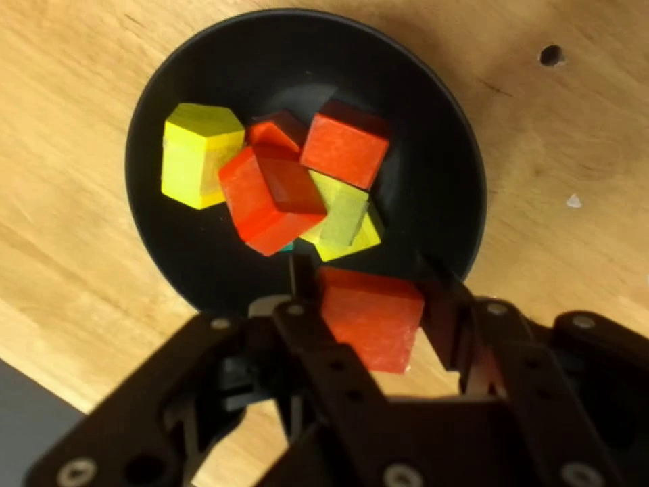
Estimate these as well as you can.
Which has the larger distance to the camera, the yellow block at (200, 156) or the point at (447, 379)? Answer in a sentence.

The point at (447, 379), it's more distant.

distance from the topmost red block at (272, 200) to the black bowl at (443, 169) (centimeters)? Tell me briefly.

Just about 8.4 cm.

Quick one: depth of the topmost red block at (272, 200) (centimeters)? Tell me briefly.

About 21.8 cm from the camera.

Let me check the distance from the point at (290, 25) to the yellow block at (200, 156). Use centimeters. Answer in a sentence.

It's about 7.0 cm.

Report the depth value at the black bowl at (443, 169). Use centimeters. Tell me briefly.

About 24.1 cm.

